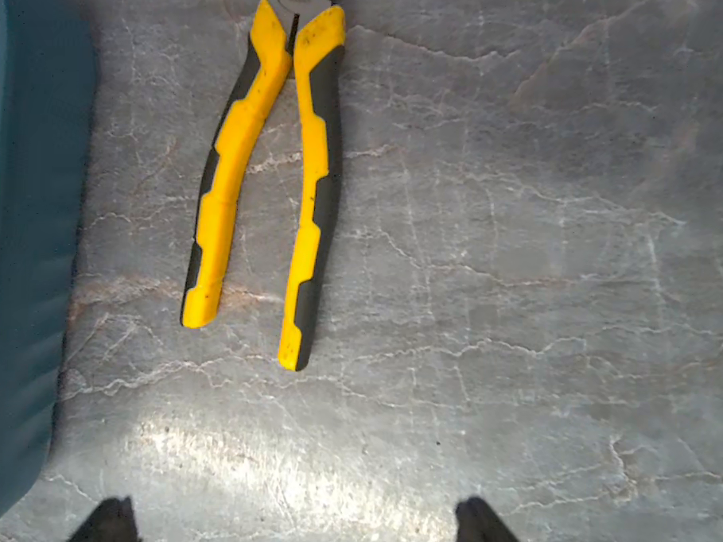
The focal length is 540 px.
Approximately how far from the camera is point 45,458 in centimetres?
22.8

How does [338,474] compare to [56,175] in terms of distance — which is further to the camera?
[338,474]

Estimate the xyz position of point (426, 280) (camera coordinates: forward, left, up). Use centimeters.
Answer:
(20.6, -2.3, -0.2)

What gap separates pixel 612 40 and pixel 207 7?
0.147m

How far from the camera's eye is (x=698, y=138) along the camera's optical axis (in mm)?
190

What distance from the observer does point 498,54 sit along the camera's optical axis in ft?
0.632

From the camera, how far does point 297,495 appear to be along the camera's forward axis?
223mm

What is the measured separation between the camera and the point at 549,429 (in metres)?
0.208

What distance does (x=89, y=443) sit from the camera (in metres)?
0.233

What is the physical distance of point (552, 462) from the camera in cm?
21.0

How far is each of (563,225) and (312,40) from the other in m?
0.106

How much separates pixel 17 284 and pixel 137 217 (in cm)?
5.6

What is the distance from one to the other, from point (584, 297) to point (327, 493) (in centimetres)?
11.9

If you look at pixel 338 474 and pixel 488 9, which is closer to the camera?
pixel 488 9

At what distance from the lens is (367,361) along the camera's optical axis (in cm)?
21.3

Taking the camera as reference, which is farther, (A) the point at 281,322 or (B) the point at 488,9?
(A) the point at 281,322

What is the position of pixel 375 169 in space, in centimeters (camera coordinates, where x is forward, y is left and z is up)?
(20.2, -0.4, 3.6)
